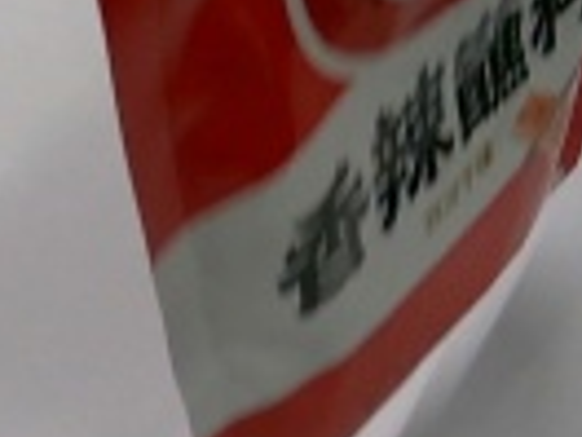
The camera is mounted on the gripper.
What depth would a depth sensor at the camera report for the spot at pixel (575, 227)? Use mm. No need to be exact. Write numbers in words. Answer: Three hundred forty-five millimetres
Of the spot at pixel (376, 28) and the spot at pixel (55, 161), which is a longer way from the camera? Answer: The spot at pixel (55, 161)
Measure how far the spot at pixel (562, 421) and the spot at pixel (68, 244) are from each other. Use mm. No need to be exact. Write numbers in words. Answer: One hundred seventy-nine millimetres
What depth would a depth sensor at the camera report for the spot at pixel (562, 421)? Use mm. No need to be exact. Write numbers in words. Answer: Two hundred ninety-five millimetres
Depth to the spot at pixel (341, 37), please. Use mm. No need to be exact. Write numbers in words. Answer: One hundred sixty-one millimetres
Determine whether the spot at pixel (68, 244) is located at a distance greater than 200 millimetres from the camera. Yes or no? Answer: Yes
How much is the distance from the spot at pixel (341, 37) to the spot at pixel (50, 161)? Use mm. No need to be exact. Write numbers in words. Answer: Two hundred forty-five millimetres
